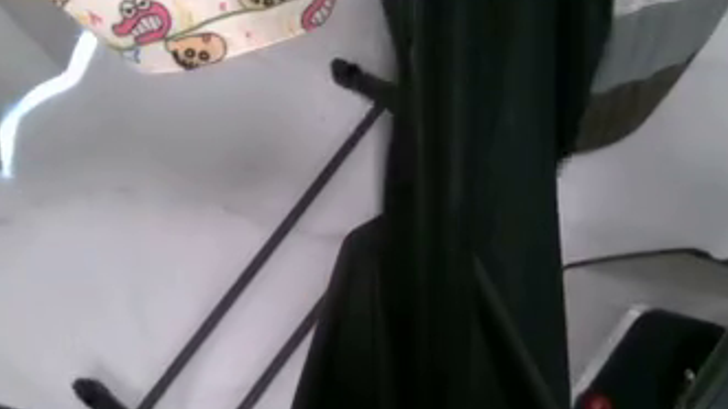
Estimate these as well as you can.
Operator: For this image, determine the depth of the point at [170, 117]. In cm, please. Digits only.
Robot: 139.9
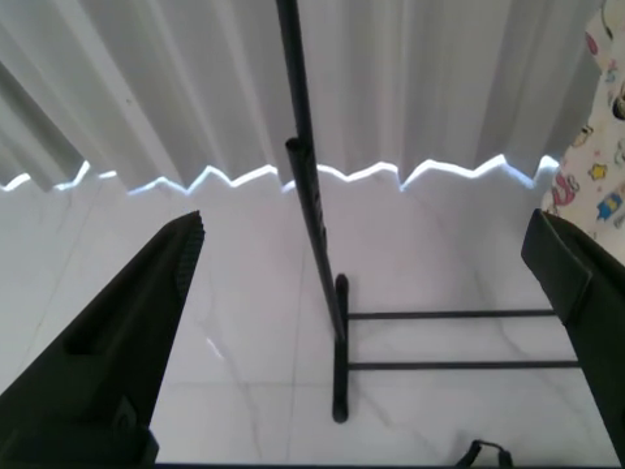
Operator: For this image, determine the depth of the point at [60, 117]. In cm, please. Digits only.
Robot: 139.8
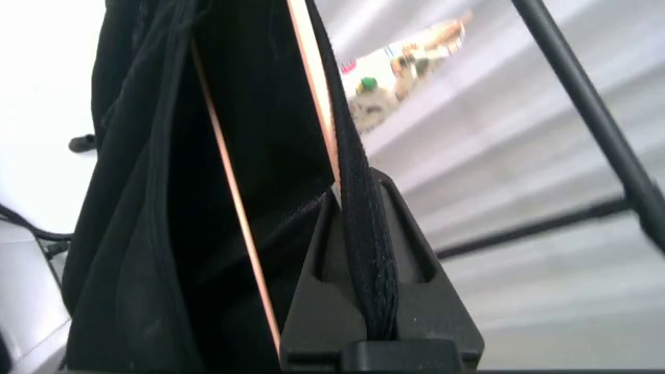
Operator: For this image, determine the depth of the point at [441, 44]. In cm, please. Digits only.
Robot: 50.4
